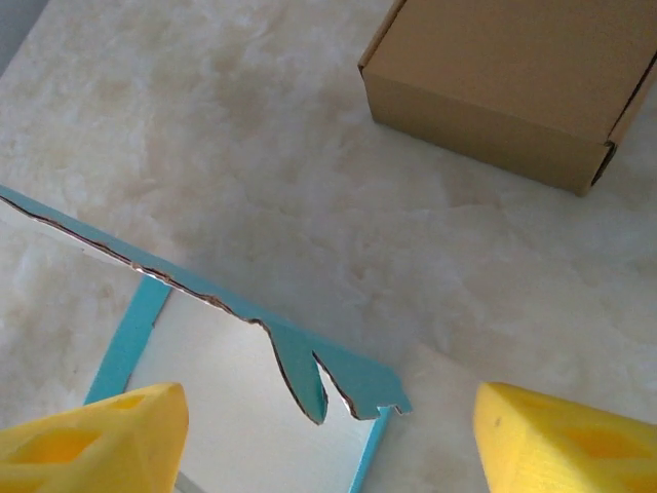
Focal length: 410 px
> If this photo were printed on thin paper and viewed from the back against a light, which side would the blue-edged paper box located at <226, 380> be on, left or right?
right
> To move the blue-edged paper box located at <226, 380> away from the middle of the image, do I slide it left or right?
left
